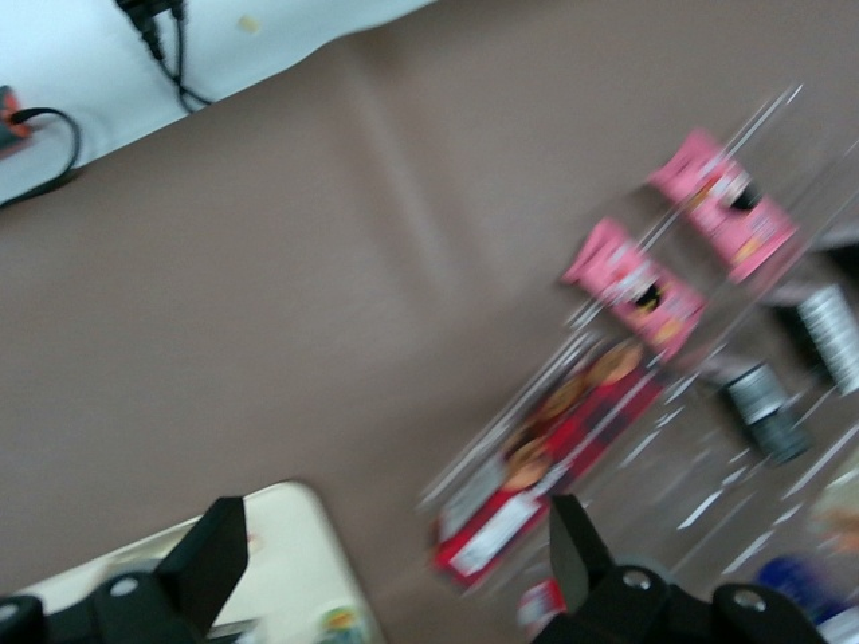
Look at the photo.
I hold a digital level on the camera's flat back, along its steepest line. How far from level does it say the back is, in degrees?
5

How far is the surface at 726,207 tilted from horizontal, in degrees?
2

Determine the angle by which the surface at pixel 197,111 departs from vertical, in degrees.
90

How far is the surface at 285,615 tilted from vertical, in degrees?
90

